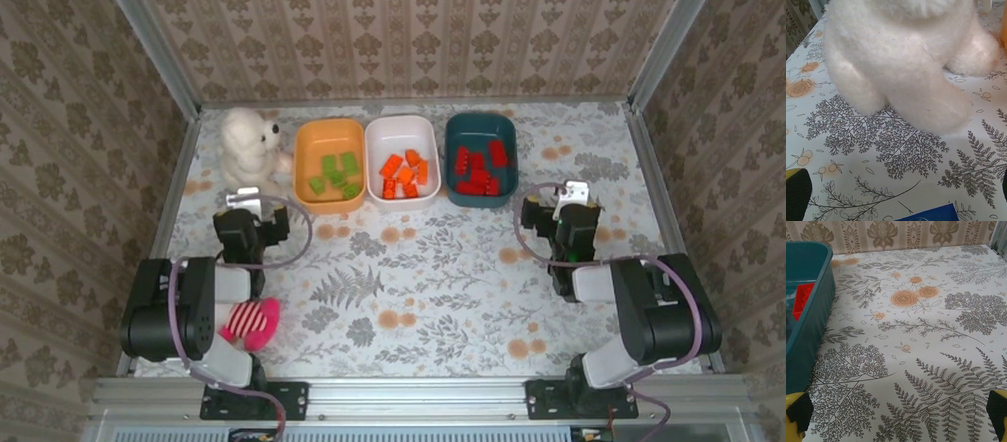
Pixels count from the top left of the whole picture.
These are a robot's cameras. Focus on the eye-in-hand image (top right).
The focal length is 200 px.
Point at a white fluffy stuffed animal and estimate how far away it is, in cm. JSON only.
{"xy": [906, 48], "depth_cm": 12.1}
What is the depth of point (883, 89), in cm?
15.5
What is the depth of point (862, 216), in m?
0.14
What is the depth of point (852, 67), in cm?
16.4
